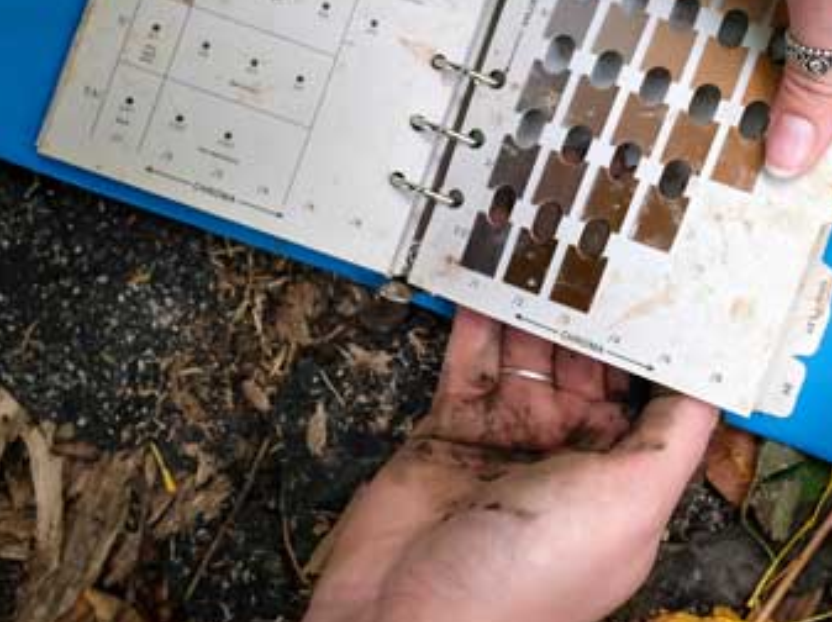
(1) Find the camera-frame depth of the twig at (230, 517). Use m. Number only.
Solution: 0.675
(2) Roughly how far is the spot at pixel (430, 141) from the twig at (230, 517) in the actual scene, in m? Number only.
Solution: 0.150
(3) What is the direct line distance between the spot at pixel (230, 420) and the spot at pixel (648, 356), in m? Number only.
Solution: 0.156
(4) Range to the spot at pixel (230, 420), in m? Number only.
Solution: 0.681
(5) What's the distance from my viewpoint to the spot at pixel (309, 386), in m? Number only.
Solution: 0.677
